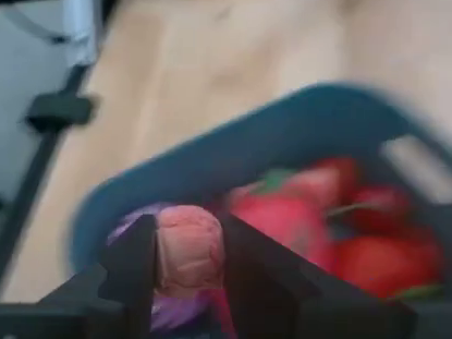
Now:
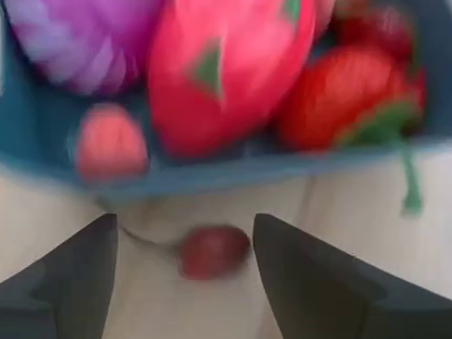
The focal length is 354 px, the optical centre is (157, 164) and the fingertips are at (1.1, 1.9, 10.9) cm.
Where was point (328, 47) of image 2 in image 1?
[345, 232]
